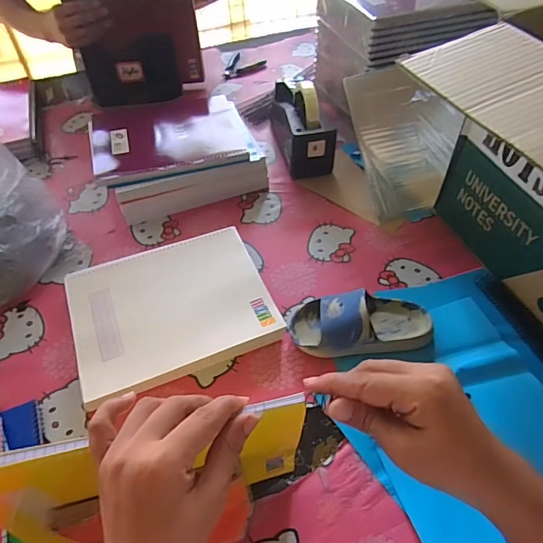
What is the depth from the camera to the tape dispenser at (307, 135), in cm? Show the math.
Edges: (280, 80), (322, 176)
True size across the view ~ 19.3 cm
Apparent size = sqrt((322 - 280)**2 + (176 - 80)**2) = 105 px
Focal length ~ 430 px
Depth = focal length * true size / apparent size = 430 * 19.3 / 105 = 79.0 cm
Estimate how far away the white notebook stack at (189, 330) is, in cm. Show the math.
Edges: (74, 351), (263, 281)
True size across the view ~ 27.1 cm
Apparent size = sqrt((263 - 74)**2 + (351 - 281)**2) = 202 px
Depth = focal length * true size / apparent size = 430 * 27.1 / 202 = 57.7 cm
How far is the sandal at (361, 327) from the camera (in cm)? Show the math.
Edges: (288, 328), (430, 316)
True size across the view ~ 18.1 cm
Apparent size = sqrt((430 - 288)**2 + (328 - 316)**2) = 143 px
Depth = focal length * true size / apparent size = 430 * 18.1 / 143 = 54.4 cm
